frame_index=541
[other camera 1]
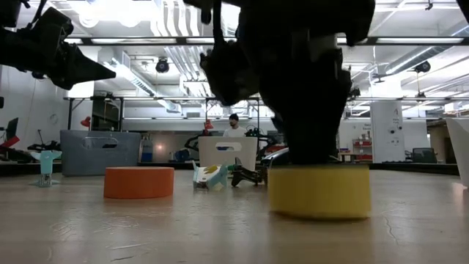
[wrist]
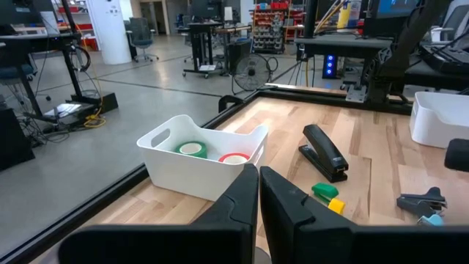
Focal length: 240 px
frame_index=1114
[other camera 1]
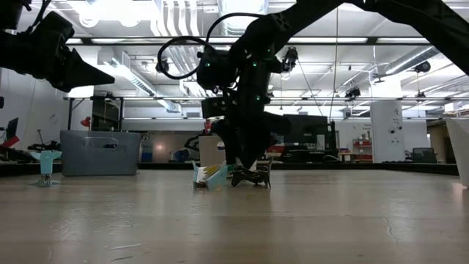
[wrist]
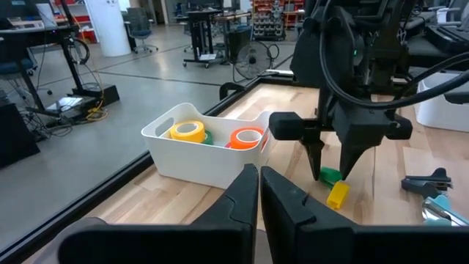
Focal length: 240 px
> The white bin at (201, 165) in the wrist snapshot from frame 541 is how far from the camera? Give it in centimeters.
33.6
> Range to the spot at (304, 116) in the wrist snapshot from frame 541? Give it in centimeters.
65.8
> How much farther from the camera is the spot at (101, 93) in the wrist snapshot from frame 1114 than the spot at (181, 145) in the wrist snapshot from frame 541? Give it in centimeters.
254.6
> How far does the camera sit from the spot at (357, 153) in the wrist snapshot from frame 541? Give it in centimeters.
48.2
